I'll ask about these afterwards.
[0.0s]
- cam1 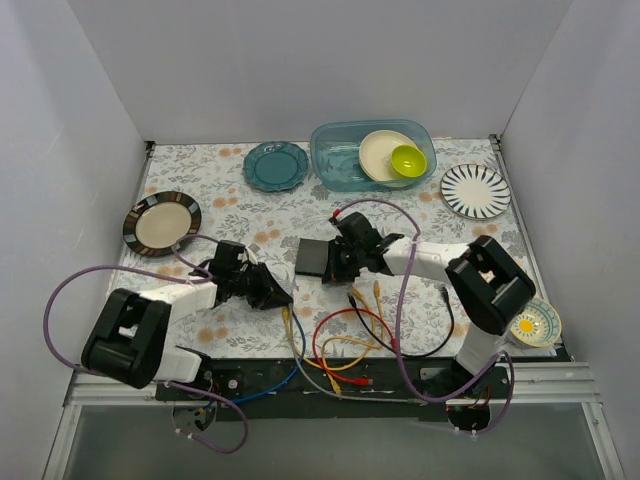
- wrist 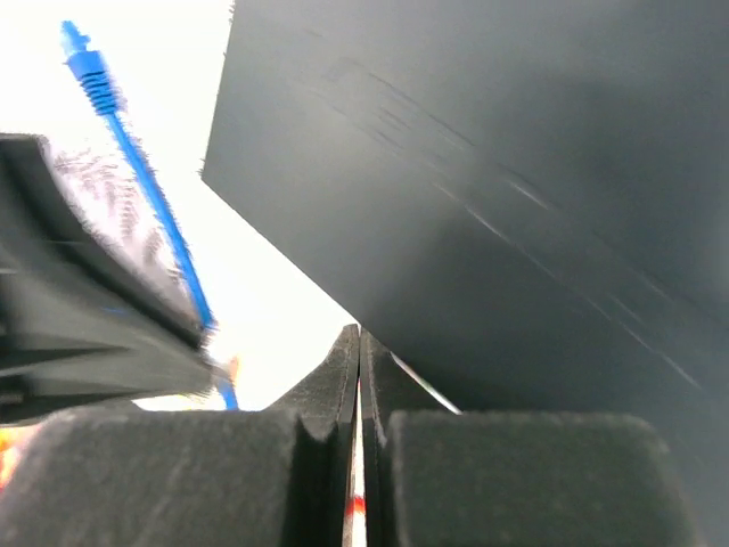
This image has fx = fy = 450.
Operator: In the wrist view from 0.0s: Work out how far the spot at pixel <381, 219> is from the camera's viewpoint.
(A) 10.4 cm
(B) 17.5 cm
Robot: (A) 10.4 cm
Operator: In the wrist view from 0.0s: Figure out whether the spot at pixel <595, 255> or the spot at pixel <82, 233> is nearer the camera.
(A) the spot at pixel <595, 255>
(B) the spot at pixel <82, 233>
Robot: (A) the spot at pixel <595, 255>
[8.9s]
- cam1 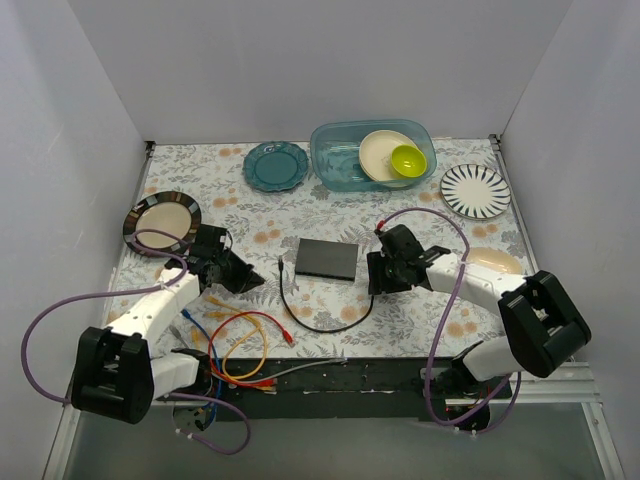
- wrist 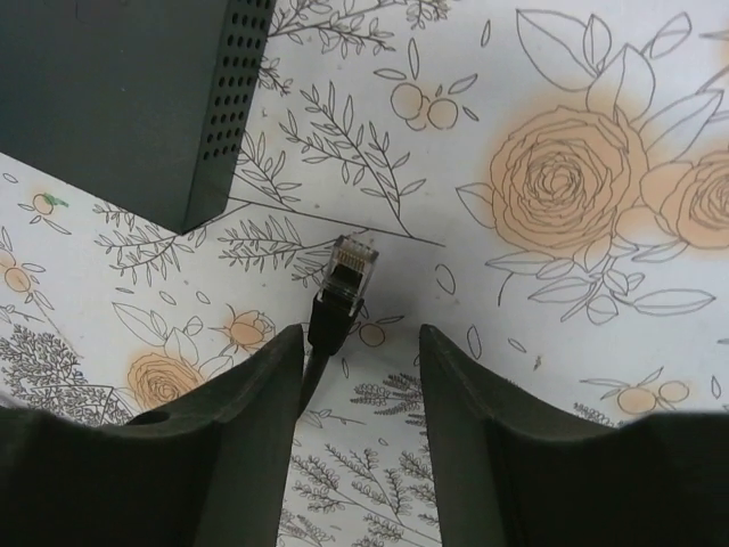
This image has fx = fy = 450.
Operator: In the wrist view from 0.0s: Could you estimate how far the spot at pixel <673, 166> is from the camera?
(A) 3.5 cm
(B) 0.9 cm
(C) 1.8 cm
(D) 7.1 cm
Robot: (D) 7.1 cm
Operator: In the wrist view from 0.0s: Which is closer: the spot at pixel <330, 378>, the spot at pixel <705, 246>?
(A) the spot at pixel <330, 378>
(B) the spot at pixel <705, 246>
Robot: (B) the spot at pixel <705, 246>
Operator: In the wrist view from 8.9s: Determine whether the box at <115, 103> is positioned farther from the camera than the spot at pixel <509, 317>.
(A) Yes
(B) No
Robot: (B) No
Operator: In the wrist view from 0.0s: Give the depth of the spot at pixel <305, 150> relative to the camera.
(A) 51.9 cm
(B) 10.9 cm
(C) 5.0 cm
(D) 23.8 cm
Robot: (B) 10.9 cm
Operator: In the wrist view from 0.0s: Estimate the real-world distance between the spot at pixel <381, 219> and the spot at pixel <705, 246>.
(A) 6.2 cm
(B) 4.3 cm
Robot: (A) 6.2 cm
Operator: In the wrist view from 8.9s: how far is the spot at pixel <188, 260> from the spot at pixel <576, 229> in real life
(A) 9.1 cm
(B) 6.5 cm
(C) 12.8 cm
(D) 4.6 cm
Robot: (C) 12.8 cm
